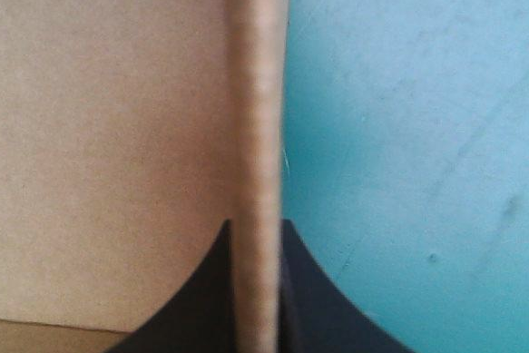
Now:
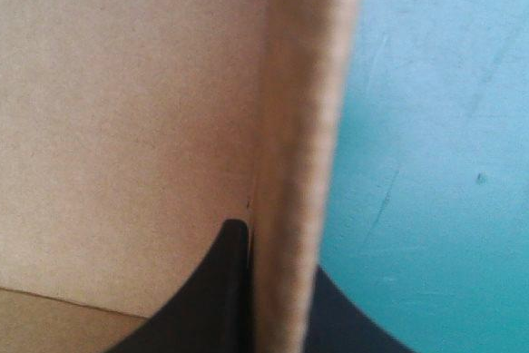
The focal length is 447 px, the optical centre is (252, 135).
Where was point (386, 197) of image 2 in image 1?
[346, 263]
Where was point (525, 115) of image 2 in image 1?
[480, 207]
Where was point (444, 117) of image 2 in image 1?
[407, 198]
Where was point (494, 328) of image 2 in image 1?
out of view
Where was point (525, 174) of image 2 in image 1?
[474, 260]
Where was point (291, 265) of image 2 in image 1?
on the gripper
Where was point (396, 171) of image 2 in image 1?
[357, 240]
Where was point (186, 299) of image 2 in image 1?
on the gripper
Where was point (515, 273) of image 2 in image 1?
[455, 349]
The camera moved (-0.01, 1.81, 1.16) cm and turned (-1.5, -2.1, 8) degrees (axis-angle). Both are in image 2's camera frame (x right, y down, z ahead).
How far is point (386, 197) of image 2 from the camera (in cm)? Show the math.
Match in image 1: (346, 263)
Lens distortion: small
With the camera's turn undone = (346, 263) rotated by (1.5, 2.1, -8) degrees = (379, 236)
Shift in y = 236 − 197 = 39 px
Pixels from centre = 236 − 135 = 101 px
Depth = (focal length × move down − pixels from centre × move ahead) ÷ shift = (447 × 1.81 − 101 × 1.16) ÷ 39 = (809.07 − 117.16) ÷ 39 = 691.91 ÷ 39 = 17.7 cm
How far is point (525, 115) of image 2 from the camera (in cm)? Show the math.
Match in image 1: (480, 207)
Lens distortion: small
With the camera's turn undone = (480, 207) rotated by (1.5, 2.1, -8) degrees = (507, 162)
Shift in y = 162 − 115 = 47 px
Pixels from centre = 162 − 135 = 27 px
Depth = (focal length × move down − pixels from centre × move ahead) ÷ shift = (447 × 1.81 − 27 × 1.16) ÷ 47 = (809.07 − 31.32) ÷ 47 = 777.75 ÷ 47 = 16.5 cm
